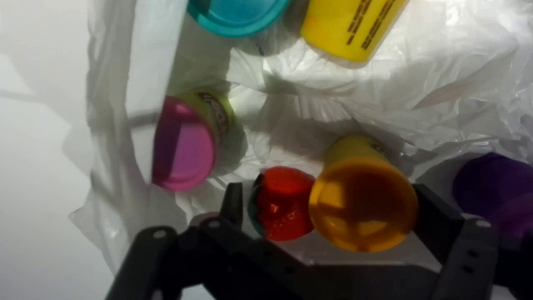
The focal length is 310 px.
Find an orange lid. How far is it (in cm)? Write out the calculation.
Position in the image: (363, 200)
Edges: (309, 201), (418, 206)
Span in the image = sqrt((418 - 309)^2 + (206 - 201)^2) = 109 px
Actual span: about 5.0 cm
Distance from the camera = focal length * actual span / span in the image = 310 * 5.0 / 109 = 14.2 cm
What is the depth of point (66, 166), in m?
0.261
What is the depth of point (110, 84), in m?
0.122
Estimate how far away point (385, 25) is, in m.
0.132
